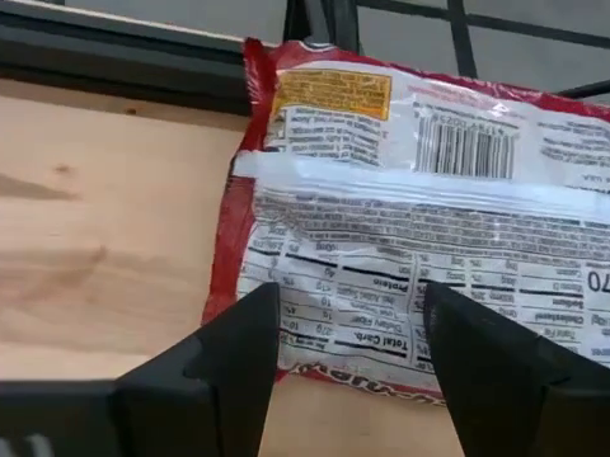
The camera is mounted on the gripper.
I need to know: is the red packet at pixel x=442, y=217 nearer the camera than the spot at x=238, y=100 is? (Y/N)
Y.

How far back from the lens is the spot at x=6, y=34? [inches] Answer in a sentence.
From the lens, the spot at x=6, y=34 is about 6.1 in away.

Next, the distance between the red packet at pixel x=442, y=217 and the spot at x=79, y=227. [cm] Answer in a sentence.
As the crow flies, the red packet at pixel x=442, y=217 to the spot at x=79, y=227 is 11.4 cm.

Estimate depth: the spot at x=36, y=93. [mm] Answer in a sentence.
The spot at x=36, y=93 lies at roughly 157 mm from the camera.

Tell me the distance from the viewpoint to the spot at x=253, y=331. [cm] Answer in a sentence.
Seen from the camera, the spot at x=253, y=331 lies at a depth of 7.8 cm.

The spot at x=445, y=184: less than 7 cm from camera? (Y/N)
N.

